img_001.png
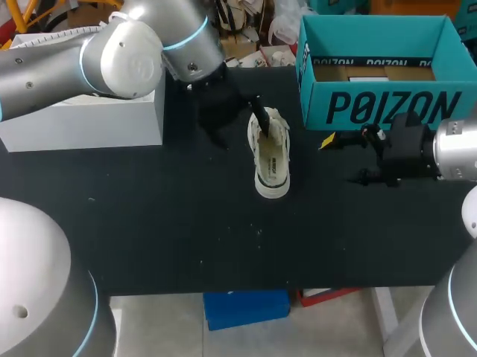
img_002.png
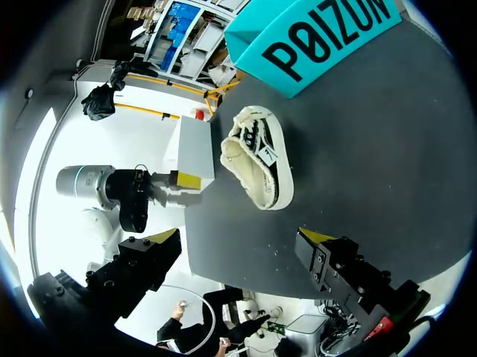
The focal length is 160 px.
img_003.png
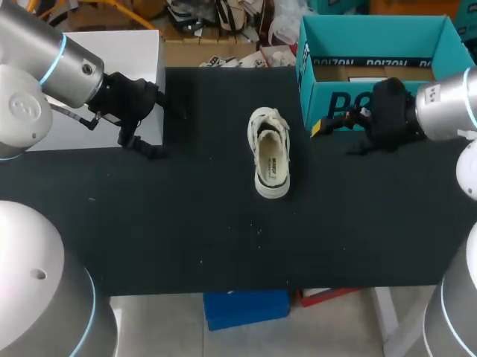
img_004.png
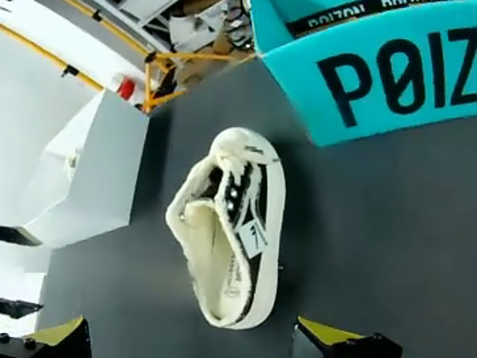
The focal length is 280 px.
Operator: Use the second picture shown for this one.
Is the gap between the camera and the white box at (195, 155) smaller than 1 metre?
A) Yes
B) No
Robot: A) Yes
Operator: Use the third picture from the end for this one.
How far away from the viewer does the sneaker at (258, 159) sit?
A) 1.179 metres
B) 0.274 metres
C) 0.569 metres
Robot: B) 0.274 metres
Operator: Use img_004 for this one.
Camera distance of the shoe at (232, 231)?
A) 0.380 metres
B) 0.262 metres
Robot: B) 0.262 metres
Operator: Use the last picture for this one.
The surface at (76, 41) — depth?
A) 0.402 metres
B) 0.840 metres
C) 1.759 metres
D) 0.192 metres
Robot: C) 1.759 metres
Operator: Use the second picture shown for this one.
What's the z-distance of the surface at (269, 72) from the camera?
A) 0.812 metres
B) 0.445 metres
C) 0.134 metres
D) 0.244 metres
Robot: D) 0.244 metres
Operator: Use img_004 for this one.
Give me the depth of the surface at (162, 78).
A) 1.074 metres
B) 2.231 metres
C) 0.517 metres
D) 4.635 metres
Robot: B) 2.231 metres
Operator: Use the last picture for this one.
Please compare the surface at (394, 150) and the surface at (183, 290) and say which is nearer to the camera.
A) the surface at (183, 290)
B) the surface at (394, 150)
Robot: B) the surface at (394, 150)
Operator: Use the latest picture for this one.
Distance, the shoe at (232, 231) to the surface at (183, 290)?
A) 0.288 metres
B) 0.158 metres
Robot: B) 0.158 metres
